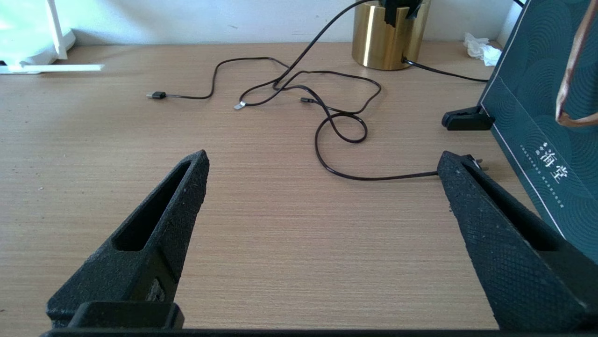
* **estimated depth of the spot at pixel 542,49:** 32 cm
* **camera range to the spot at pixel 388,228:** 31 cm
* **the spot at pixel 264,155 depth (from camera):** 39 cm
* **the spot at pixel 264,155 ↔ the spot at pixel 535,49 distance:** 33 cm
